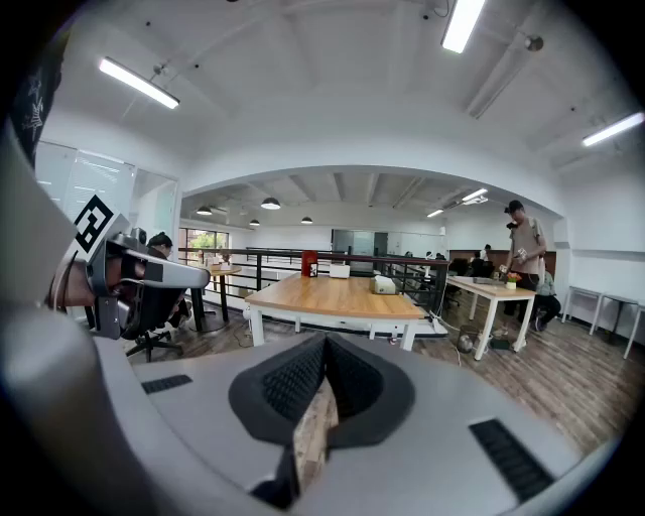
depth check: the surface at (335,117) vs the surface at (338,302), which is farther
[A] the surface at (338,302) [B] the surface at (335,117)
B
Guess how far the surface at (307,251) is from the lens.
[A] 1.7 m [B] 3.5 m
A
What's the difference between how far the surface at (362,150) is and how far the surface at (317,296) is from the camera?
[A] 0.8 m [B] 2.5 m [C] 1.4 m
A
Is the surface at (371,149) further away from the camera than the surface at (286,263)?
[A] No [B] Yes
A
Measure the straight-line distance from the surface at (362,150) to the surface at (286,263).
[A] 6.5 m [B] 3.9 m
A
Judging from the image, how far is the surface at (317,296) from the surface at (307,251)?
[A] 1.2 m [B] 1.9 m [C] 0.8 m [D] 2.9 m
C
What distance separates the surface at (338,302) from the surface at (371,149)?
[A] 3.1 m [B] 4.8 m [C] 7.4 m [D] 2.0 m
D
